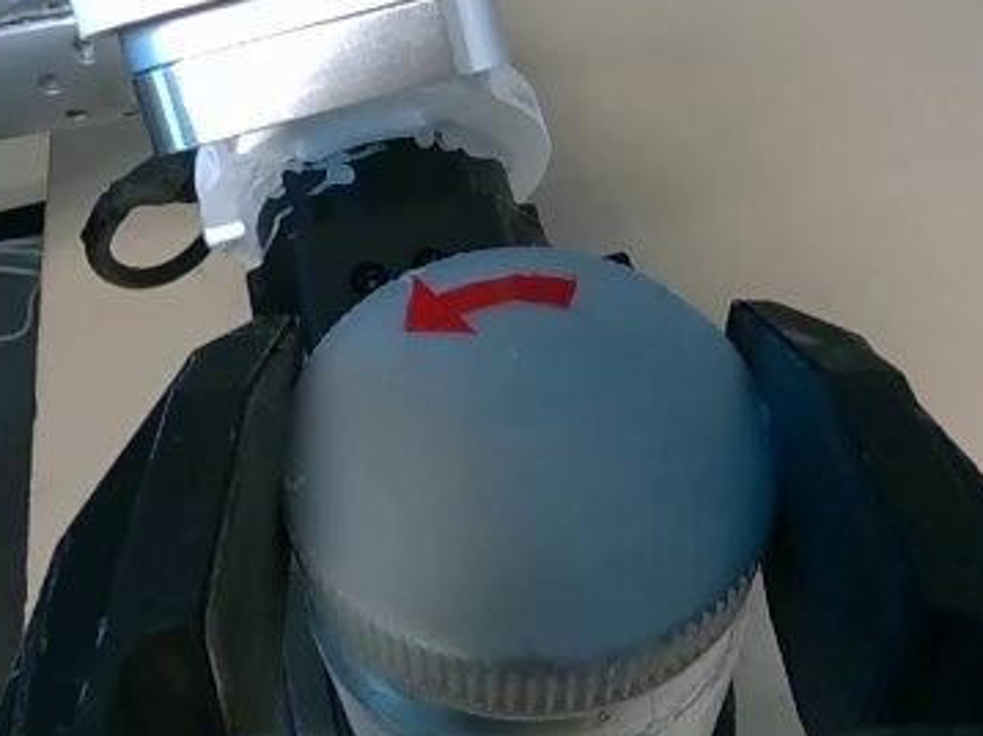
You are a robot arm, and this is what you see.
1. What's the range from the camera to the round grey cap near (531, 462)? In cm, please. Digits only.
10.2
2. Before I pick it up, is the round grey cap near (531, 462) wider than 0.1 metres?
nope
